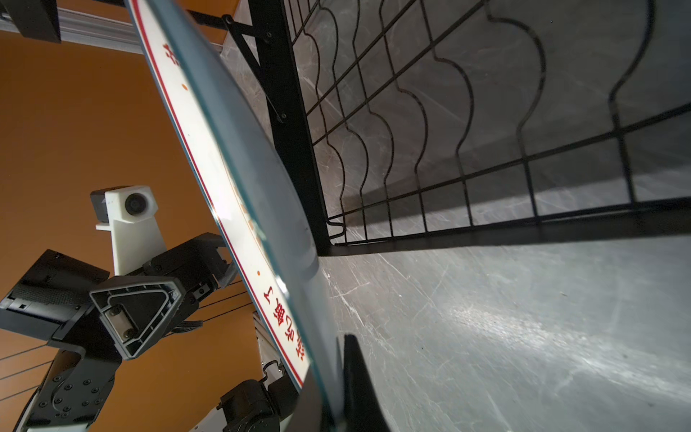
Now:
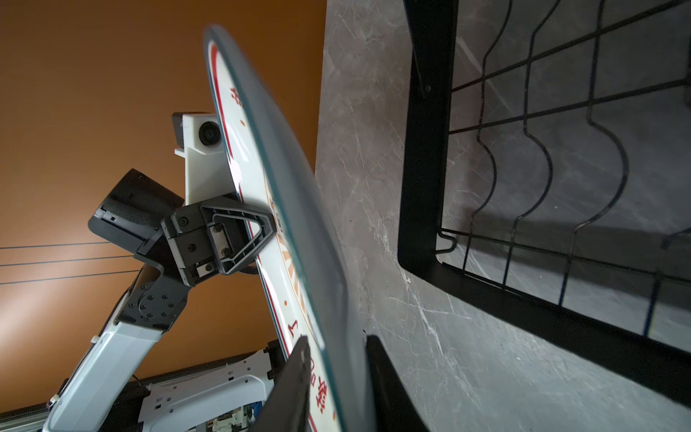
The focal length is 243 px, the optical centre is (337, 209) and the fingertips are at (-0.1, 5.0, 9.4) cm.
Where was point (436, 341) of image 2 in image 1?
[357, 317]
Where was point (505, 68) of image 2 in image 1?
[334, 84]
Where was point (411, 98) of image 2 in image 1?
[273, 130]
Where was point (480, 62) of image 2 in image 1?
[316, 88]
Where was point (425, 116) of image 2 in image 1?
[289, 136]
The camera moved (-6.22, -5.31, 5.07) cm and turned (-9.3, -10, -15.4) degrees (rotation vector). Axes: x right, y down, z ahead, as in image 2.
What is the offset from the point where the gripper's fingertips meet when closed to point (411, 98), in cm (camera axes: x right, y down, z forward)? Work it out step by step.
In image 1: (273, 130)
Lens distortion: small
With the camera's turn undone = (273, 130) rotated by (9.3, 10, 15.4) degrees = (343, 77)
Parallax in x = 343 - 411 = -68 px
Pixels from centre = 343 - 337 = 6 px
Depth = (focal length × move right - pixels from centre × move ahead) / parallax = (243 × (-6.22) - 6 × 5.07) / (-68) = (-1511.46 - 30.42) / (-68) = -1541.88 / (-68) = 22.7 cm
Right of the camera ≈ 6.9 cm
Down from the camera ≈ -9.7 cm
Offset = (right, down, depth) - fingertips = (6.9, -9.7, 22.7) - (-0.1, 5.0, 9.4) = (7.0, -14.7, 13.3) cm
Between the fingers? no
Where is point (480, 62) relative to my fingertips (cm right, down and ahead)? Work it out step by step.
In image 1: (316, 88)
Lens distortion: small
With the camera's turn undone = (316, 88) rotated by (9.3, 10, 15.4) degrees = (401, 37)
Parallax in x = 401 - 480 = -79 px
Pixels from centre = 401 - 337 = 64 px
Depth = (focal length × move right - pixels from centre × move ahead) / parallax = (243 × (-6.22) - 64 × 5.07) / (-79) = (-1511.46 - 324.48) / (-79) = -1835.94 / (-79) = 23.2 cm
Right of the camera ≈ 13.7 cm
Down from the camera ≈ -13.1 cm
Offset = (right, down, depth) - fingertips = (13.7, -13.1, 23.2) - (-0.1, 5.0, 9.4) = (13.8, -18.1, 13.8) cm
Between the fingers? no
